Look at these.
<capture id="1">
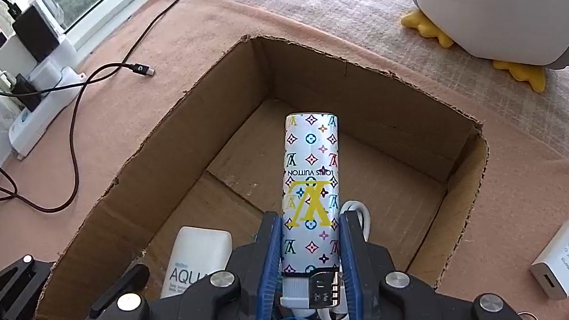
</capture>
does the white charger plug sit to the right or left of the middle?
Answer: right
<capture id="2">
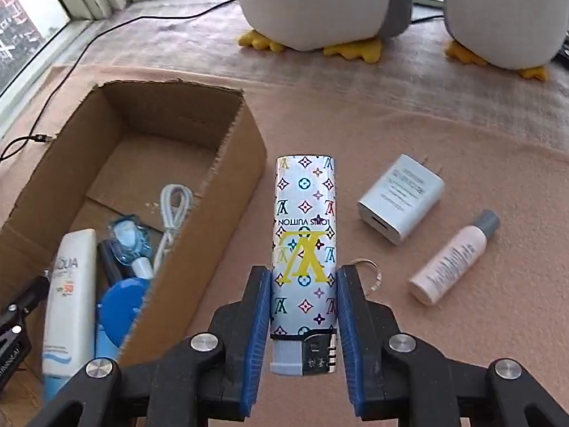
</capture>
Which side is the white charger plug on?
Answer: right
